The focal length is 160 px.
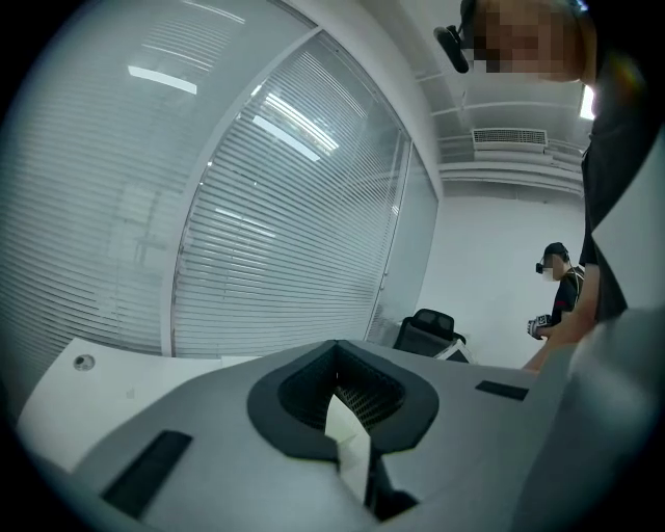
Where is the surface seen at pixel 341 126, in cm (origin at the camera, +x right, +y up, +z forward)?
(3.3, 64.6, 58.9)

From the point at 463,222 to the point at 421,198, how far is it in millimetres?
888

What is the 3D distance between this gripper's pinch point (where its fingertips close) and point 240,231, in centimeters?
46.3

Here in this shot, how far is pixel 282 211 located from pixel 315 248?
7.86 inches

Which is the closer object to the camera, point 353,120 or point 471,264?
point 353,120

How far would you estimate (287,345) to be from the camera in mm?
616

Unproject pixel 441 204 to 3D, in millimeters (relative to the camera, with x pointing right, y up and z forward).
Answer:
(1460, 831, 1824)

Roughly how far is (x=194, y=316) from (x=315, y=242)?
497 millimetres

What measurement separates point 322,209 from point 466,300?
1891 millimetres

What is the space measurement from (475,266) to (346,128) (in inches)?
76.53

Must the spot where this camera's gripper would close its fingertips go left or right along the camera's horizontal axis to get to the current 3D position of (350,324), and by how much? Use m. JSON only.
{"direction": "right", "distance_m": 0.090}

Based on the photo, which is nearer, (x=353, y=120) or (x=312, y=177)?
(x=312, y=177)

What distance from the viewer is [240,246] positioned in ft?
1.446

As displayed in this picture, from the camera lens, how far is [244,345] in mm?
489

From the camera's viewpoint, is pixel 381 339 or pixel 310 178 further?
pixel 381 339

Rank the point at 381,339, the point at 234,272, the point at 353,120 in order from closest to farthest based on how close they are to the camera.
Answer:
the point at 234,272, the point at 353,120, the point at 381,339

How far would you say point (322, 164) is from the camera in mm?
574

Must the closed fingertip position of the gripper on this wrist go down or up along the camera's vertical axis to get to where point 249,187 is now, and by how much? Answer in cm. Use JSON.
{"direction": "up", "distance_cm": 29.2}

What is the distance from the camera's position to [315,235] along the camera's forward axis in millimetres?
622

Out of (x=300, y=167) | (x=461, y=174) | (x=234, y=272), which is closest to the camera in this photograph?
(x=234, y=272)

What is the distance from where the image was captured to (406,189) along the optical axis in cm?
107.5

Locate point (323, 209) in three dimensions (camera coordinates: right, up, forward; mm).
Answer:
(-43, 228, 623)

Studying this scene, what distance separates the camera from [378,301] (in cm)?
105.7

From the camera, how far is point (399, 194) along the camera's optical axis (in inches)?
40.04

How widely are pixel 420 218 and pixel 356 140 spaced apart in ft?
3.306

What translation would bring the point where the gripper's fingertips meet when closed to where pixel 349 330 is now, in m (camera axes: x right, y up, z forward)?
(0.085, -0.348, 0.795)

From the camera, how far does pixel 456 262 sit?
5.270 ft
